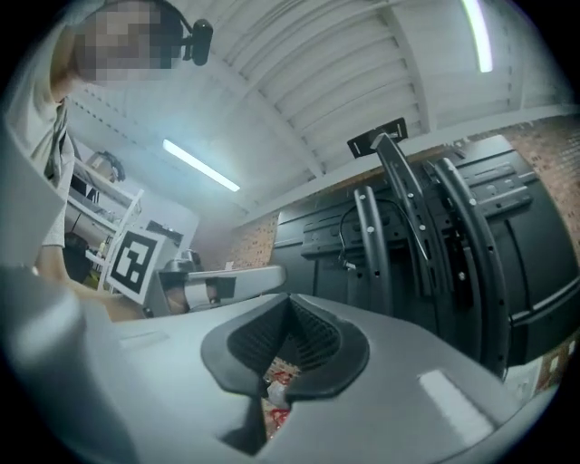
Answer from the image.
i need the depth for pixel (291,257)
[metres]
Around 0.55 m
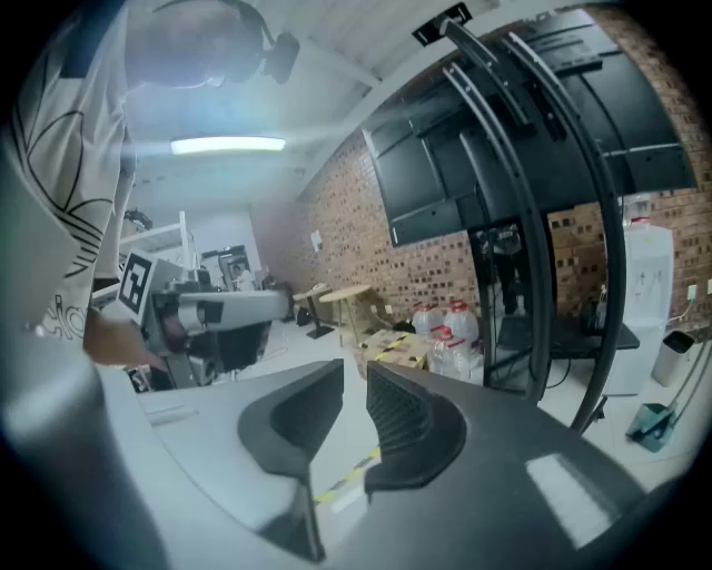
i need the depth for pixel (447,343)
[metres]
Around 0.80 m
